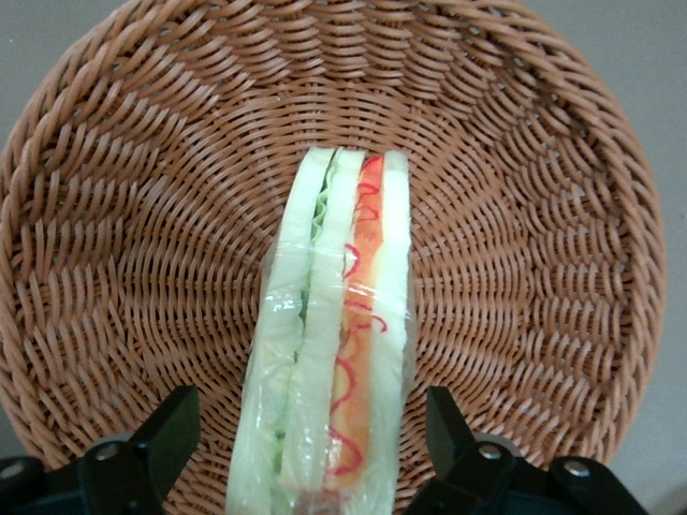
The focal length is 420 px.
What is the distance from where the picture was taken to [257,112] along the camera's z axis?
20.4cm

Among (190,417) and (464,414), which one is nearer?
(190,417)

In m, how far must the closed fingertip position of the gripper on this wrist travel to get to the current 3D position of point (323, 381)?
0.041

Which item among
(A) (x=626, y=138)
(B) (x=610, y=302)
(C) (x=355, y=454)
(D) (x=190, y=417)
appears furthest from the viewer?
(B) (x=610, y=302)

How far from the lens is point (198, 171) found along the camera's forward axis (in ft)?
0.675

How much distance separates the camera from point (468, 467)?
0.330 feet

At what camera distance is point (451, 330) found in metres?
0.225

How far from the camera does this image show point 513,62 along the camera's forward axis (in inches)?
6.68

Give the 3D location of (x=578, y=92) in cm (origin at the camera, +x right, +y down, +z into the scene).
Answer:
(9.2, -6.8, 16.4)

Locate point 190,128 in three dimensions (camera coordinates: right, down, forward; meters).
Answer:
(-0.076, -0.066, 0.203)

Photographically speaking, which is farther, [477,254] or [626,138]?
[477,254]

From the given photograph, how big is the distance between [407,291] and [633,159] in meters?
0.112

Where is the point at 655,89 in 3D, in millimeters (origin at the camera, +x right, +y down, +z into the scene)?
(168, -94, 225)

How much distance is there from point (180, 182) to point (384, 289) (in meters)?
0.124

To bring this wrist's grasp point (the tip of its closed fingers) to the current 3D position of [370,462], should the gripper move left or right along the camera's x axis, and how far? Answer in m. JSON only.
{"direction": "right", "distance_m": 0.019}

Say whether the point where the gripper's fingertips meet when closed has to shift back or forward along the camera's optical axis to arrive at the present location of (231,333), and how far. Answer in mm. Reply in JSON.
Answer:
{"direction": "forward", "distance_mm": 57}

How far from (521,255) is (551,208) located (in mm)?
29

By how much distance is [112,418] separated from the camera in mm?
205

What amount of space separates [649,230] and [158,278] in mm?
231

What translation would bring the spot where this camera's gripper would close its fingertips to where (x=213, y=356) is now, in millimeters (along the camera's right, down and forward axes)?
(-59, -2, 58)

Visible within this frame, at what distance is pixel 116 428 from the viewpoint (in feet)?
0.673

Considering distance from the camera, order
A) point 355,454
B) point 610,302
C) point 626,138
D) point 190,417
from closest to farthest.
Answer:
point 355,454, point 190,417, point 626,138, point 610,302

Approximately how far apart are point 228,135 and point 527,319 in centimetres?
18.2

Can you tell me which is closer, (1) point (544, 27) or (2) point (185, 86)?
(1) point (544, 27)

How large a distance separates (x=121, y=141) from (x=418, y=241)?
14.7 cm

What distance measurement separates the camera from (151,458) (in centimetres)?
11.4

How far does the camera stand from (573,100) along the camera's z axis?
16.3 cm
